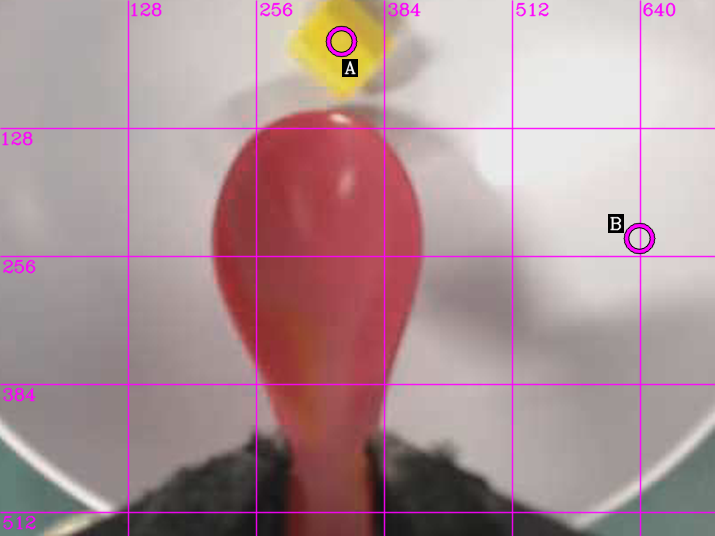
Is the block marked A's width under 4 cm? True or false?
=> true
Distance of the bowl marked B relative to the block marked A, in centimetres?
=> 7
